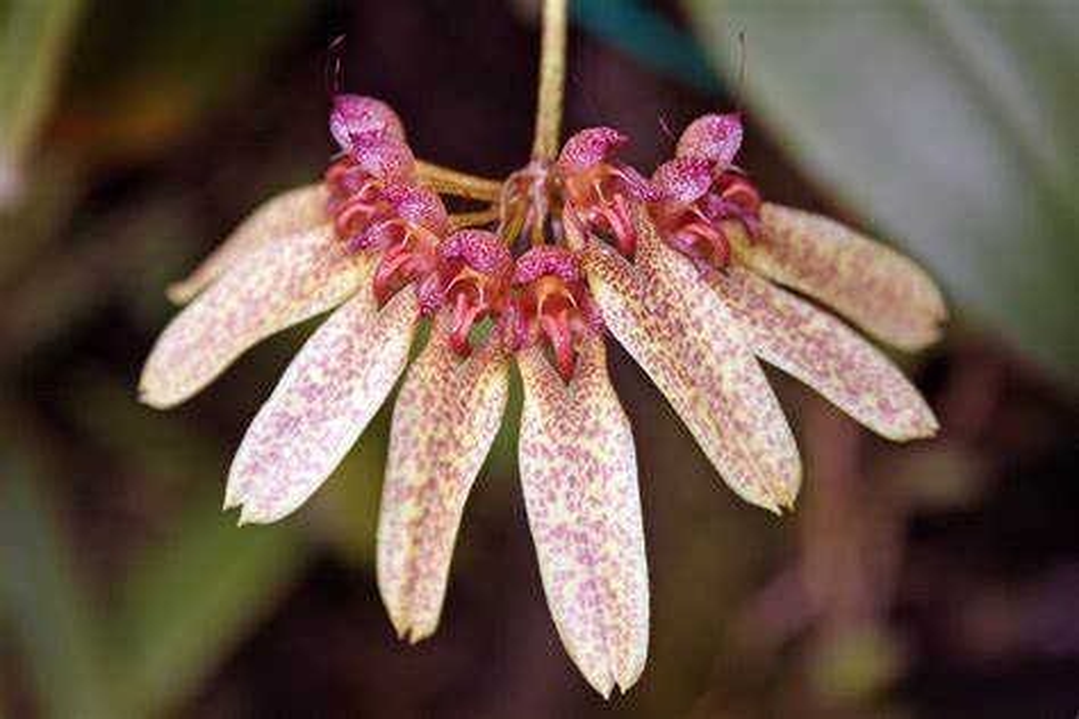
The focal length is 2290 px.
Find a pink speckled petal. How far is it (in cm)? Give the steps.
Location: (586, 515)
Endpoints: (540, 351), (608, 692)
Size in the image = √((608 − 540)² + (692 − 351)²) = 348 px
Physical size ≈ 2.1 cm
Distance = focal length × physical size / size in the image = 2290 × 2.1 / 348 = 13.8 cm
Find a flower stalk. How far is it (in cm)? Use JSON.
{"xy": [456, 183], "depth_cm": 15.2}
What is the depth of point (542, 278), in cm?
14.5
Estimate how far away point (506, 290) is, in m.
0.147
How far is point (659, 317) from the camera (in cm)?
14.3
